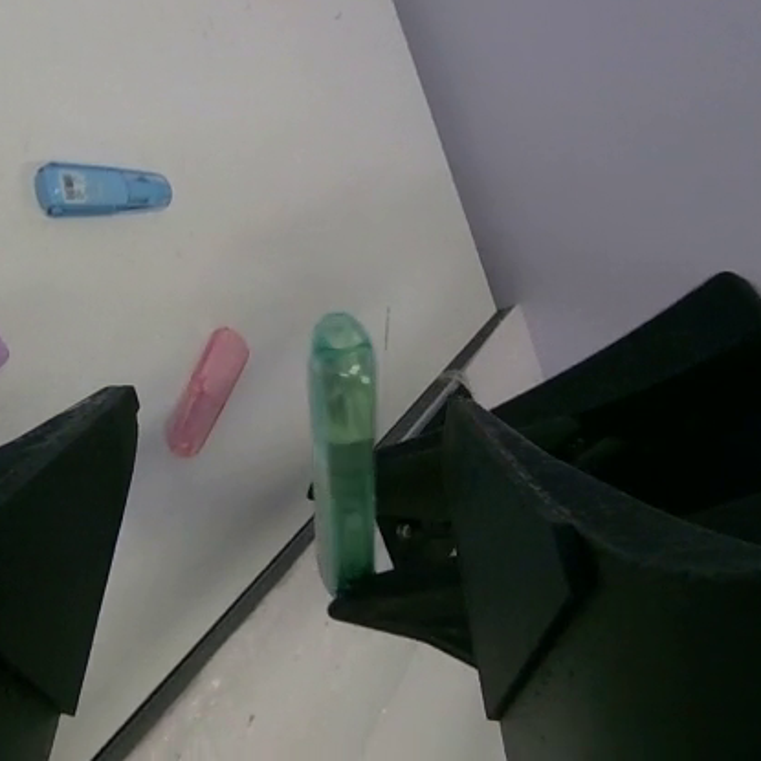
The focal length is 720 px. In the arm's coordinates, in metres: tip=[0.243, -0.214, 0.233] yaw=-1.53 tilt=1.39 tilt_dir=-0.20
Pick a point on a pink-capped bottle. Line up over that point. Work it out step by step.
Pink-capped bottle: pixel (217, 371)
Spot straight below the gripper: (284, 408)
Error right in the image ≈ 0.170 m, ignoring height (the point only appears left of the landing spot because of the viewpoint)
Error up in the image ≈ 0.095 m
Image right, in the arm's axes = (cos(yaw), sin(yaw)) = (cos(-1.53), sin(-1.53)) = (0.041, -0.999)
Image up, in the arm's axes = (-sin(yaw), cos(yaw)) = (0.999, 0.041)
Move = error right · image right + error up · image up = 0.170 · (0.041, -0.999) + 0.095 · (0.999, 0.041) = (0.102, -0.166) m
Target = tip + move = (0.243, -0.214) + (0.102, -0.166) = (0.345, -0.380) m
Distance to move = √(0.102² + (-0.166)²) = 0.195 m
Lined up before the move (within 0.02 m)? 0.195 ≥ 0.02, so no
